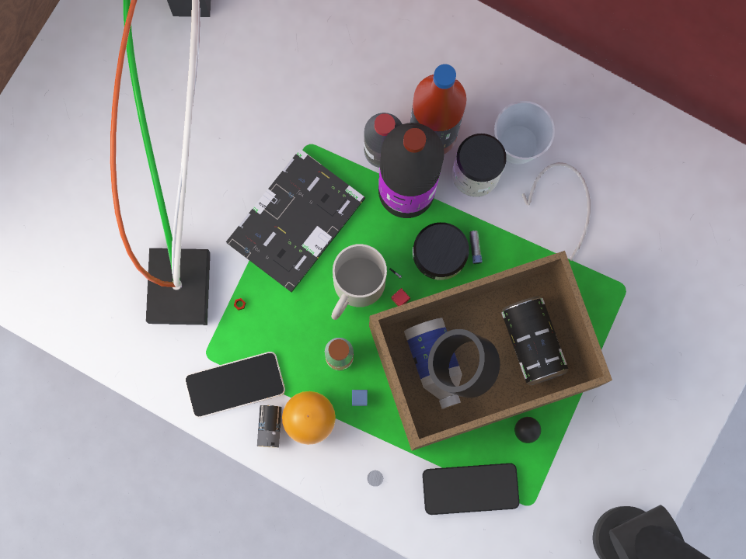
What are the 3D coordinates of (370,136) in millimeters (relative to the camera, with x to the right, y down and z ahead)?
(-4, -212, 2057)

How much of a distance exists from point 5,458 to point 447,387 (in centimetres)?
138.2

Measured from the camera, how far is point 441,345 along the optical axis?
2.021m

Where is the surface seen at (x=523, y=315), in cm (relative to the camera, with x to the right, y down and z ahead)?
(22.3, 5.4, 206.6)

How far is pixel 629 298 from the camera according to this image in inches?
84.31

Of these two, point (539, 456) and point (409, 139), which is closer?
point (409, 139)

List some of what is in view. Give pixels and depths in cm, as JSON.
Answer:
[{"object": "phone", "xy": [235, 384], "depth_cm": 210.5}, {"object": "cube", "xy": [359, 397], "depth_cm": 208.9}]

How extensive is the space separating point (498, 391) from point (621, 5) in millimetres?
601

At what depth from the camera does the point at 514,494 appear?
2083mm

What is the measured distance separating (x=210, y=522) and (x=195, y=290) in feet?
3.382

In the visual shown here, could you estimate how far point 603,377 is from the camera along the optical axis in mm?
2001

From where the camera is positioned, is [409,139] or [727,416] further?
[727,416]

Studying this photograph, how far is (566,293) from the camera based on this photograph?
6.782 ft

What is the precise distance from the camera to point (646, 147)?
2.180 meters

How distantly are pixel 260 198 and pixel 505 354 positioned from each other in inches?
17.53

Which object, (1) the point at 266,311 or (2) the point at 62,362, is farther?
(2) the point at 62,362

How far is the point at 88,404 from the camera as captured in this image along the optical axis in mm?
3034

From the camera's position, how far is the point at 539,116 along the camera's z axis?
2.122m
